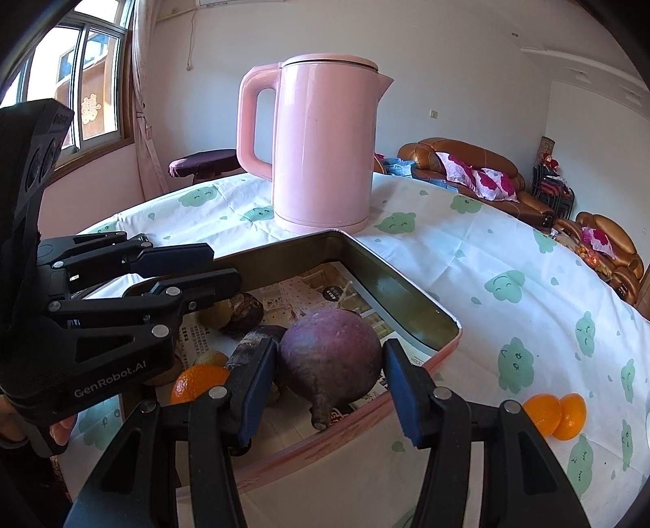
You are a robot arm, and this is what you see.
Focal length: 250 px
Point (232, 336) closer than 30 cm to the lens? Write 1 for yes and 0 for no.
1
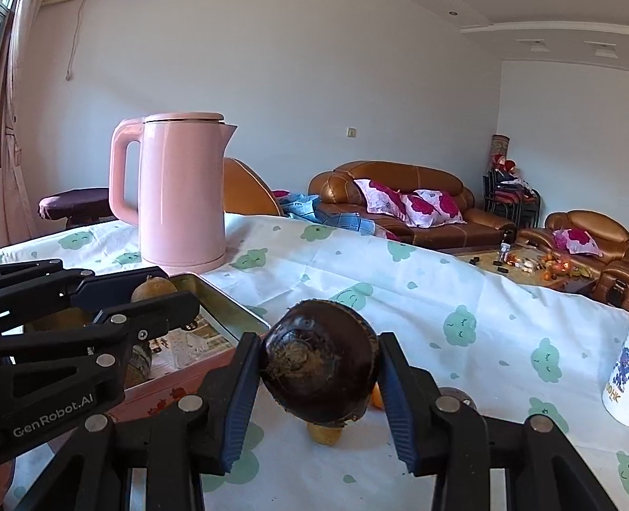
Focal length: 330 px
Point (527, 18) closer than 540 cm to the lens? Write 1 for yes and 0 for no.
1
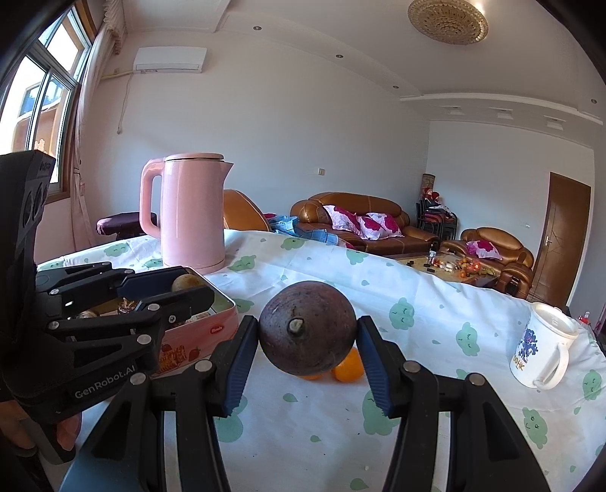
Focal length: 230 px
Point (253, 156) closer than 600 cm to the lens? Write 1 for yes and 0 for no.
1
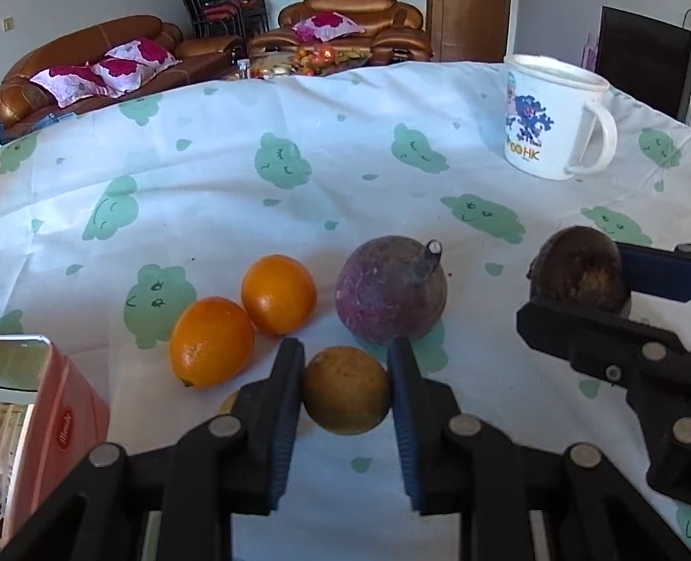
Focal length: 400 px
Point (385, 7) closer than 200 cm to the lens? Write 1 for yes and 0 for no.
0
